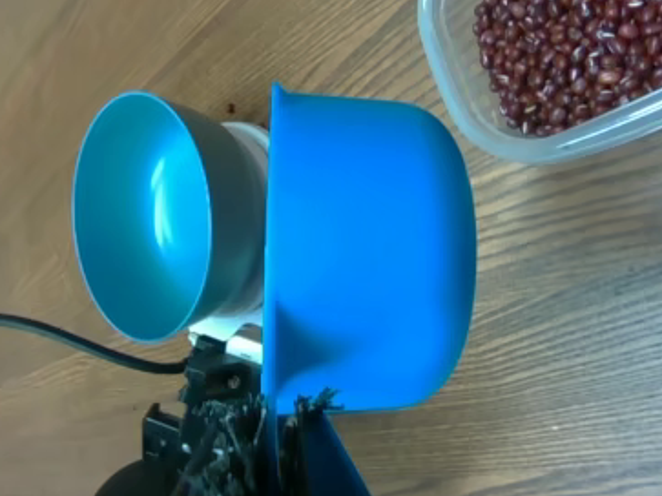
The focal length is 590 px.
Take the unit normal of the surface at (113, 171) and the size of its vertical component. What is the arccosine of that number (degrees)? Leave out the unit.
73
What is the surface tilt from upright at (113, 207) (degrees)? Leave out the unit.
20
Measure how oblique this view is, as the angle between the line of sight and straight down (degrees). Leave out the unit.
39
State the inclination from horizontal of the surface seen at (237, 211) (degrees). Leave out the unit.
75
